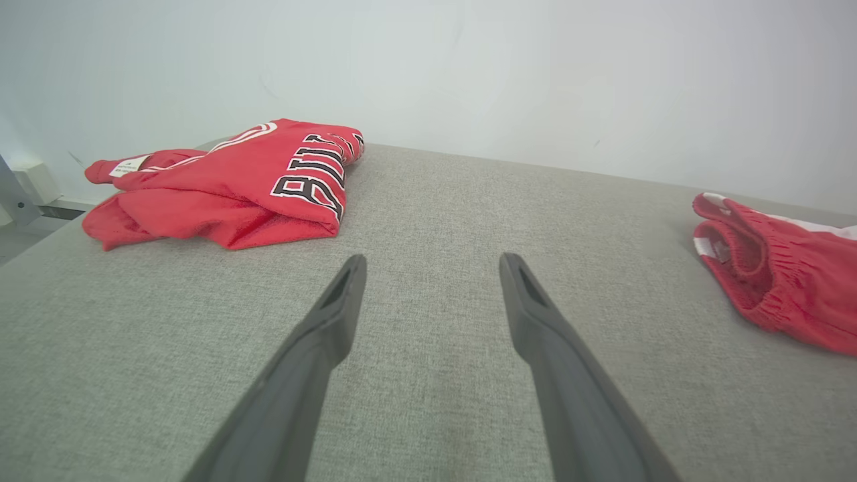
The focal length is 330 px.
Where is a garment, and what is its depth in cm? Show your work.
Pixel: (248, 195)
Edges: (97, 206), (344, 172)
Size in pixels = √((344 − 97)² + (206 − 172)²) = 249 px
Physical size ≈ 19.1 cm
Depth = focal length × physical size ÷ size in pixels = 330 × 19.1 ÷ 249 = 25.3 cm
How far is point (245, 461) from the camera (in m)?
0.05
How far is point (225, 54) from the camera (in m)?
0.52
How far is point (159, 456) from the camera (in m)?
0.14
